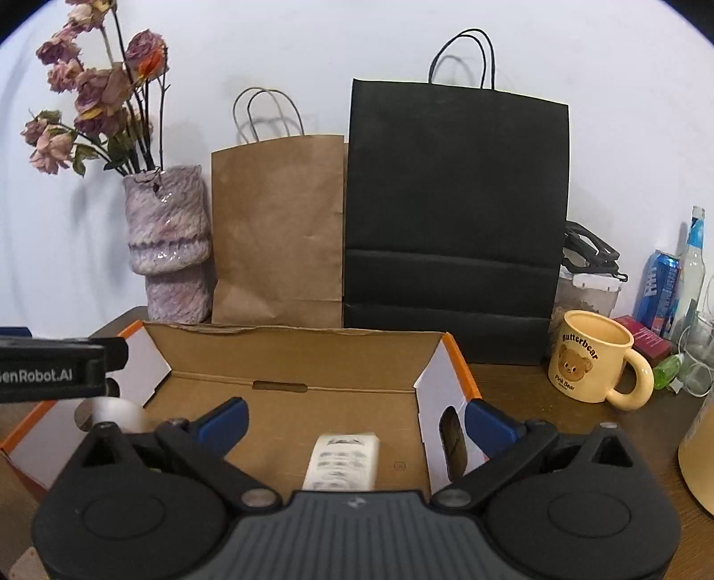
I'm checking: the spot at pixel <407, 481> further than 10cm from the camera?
yes
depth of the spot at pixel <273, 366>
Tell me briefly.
The camera is 33.1cm from the spot at pixel <273, 366>.
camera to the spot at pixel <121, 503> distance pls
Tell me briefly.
Close to 4.3cm.
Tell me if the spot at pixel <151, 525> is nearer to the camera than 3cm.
no
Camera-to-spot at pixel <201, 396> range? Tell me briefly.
I'd estimate 31.2cm.
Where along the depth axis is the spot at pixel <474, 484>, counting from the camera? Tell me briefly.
Roughly 6.1cm.
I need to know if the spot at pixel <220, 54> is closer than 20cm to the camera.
no
